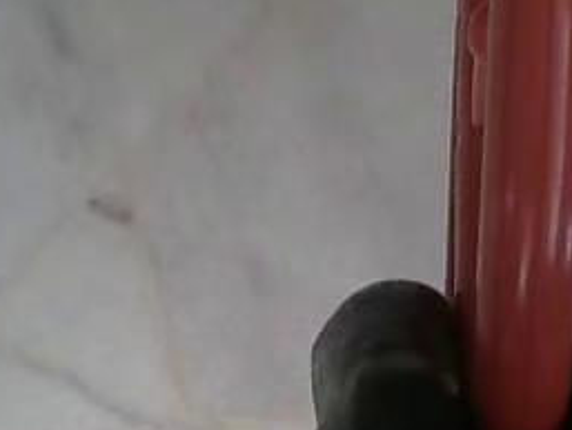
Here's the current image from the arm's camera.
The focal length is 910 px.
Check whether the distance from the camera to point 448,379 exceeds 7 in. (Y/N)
N
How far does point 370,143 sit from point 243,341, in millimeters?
It's about 170 mm.
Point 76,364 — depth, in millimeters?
Around 683 mm.
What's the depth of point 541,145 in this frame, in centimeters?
Point 541,145 sits about 6.4 cm away.
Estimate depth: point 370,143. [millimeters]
Maybe 640 mm.
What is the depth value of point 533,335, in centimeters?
Roughly 6.5 cm.
